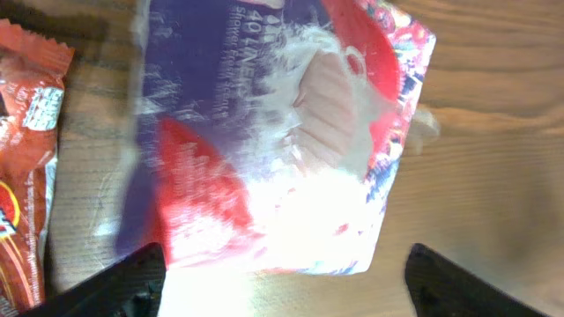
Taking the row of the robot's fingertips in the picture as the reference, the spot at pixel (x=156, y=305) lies below it.
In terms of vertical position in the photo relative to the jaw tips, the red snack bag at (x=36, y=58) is further up.
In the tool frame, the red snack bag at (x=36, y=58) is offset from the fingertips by 9.1 cm to the left, 6.0 cm up and 3.9 cm forward.
